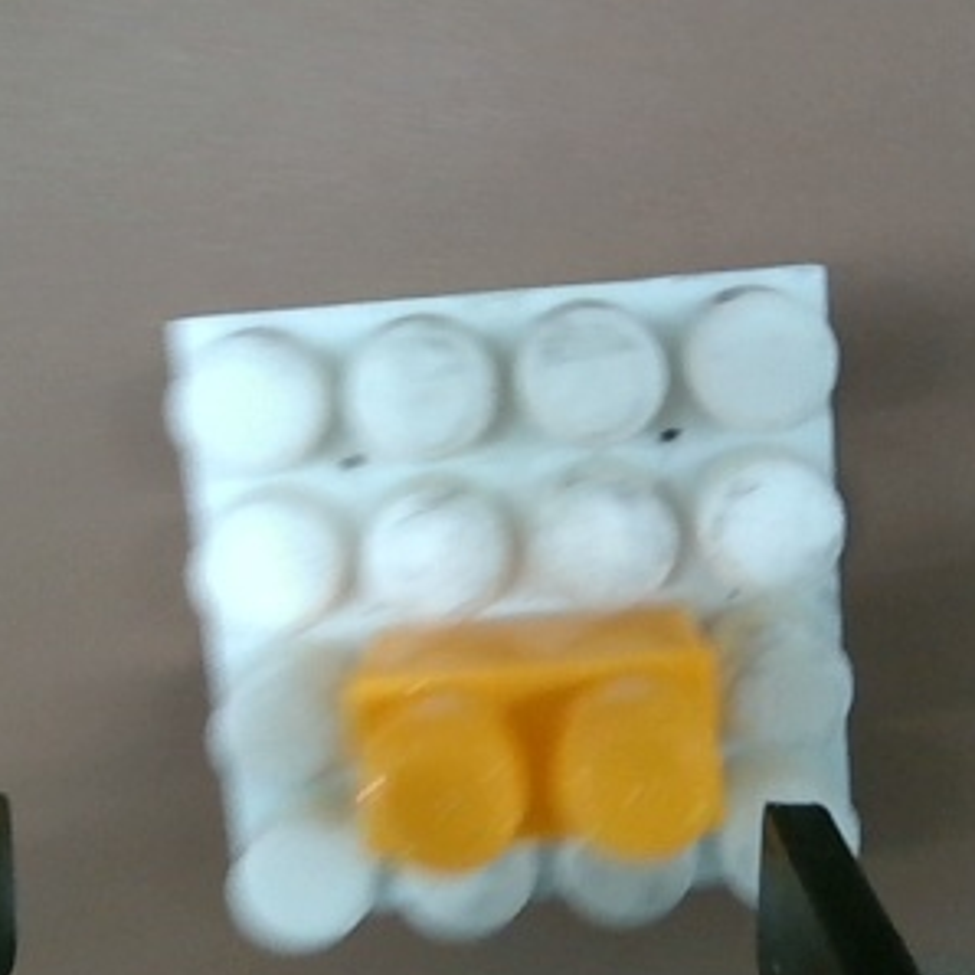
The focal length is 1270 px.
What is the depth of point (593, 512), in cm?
23.7
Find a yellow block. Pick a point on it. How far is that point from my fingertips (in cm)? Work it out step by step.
Where the fingertips would meet: at (392, 830), depth ≈ 16.4 cm
Yellow block: at (531, 727), depth ≈ 20.9 cm
Ahead = object depth - fingertip depth = 20.9 - 16.4 = 4.5 cm
Right of the fingertips ≈ 2.0 cm
Down from the fingertips ≈ 0.0 cm
Total distance = √(ahead² + right² + down²) = √(4.5² + 2.0² + 0.0²) = 4.9 cm
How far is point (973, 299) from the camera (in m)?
0.251
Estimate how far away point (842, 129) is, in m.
0.247
